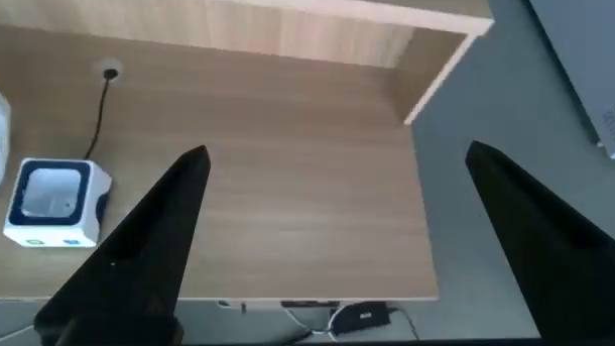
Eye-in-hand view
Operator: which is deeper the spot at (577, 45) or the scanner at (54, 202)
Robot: the spot at (577, 45)
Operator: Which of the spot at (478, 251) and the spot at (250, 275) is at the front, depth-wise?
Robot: the spot at (250, 275)
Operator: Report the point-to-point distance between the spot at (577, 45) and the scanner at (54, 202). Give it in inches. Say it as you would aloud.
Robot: ninety inches
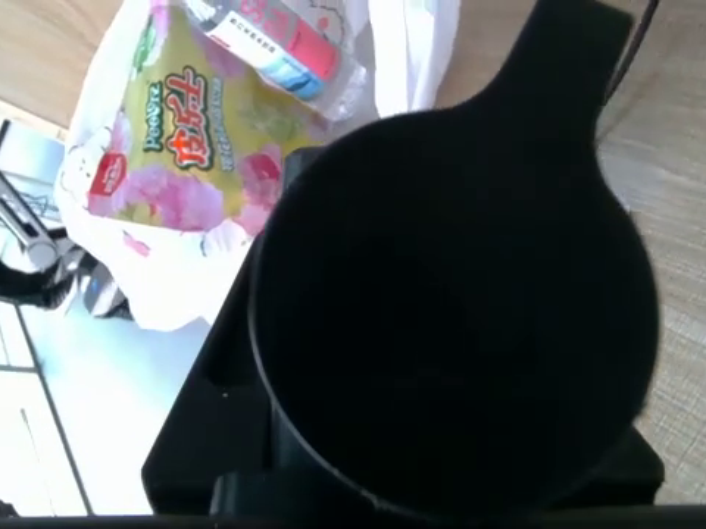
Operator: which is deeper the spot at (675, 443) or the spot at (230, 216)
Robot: the spot at (230, 216)
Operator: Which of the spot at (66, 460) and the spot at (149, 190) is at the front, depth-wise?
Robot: the spot at (149, 190)
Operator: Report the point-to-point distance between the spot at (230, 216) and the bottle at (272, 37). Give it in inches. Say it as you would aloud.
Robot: five inches
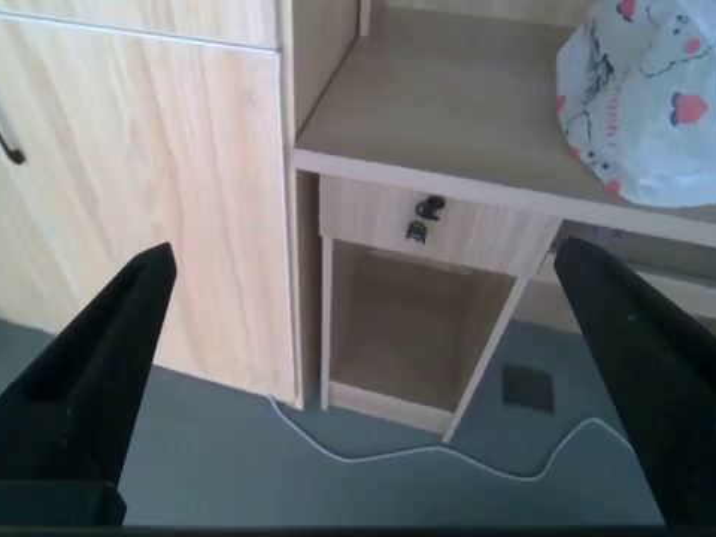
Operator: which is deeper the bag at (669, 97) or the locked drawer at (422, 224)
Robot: the locked drawer
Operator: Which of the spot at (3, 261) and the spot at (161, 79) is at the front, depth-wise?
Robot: the spot at (161, 79)
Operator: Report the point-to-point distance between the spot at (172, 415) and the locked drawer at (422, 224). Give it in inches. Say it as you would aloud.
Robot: twenty-nine inches
